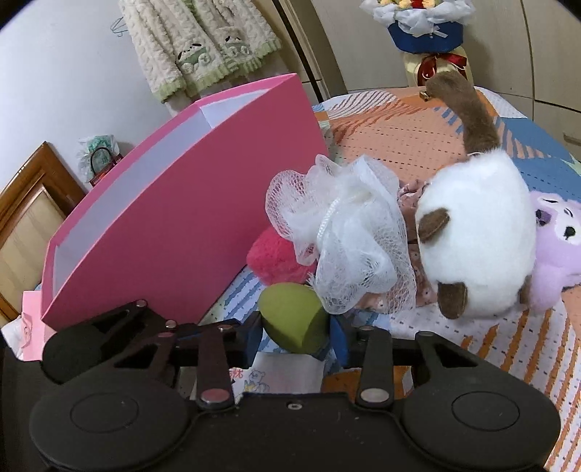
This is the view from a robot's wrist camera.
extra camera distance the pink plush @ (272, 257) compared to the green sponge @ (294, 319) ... 2 inches
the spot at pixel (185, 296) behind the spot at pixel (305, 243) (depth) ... 2 inches
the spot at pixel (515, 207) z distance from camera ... 3 inches
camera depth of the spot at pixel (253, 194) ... 8 inches
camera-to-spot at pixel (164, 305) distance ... 7 inches
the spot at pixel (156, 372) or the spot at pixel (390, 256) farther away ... The spot at pixel (390, 256)
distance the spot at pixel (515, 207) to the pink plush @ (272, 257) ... 6 inches
